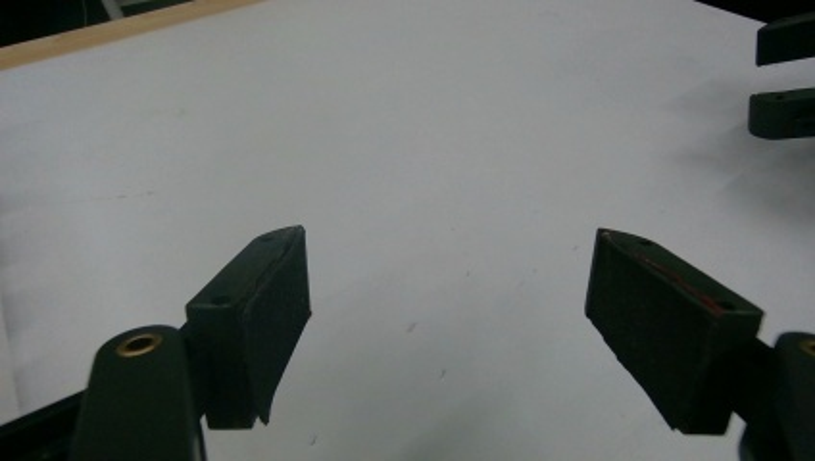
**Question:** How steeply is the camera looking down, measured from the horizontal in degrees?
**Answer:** 51 deg

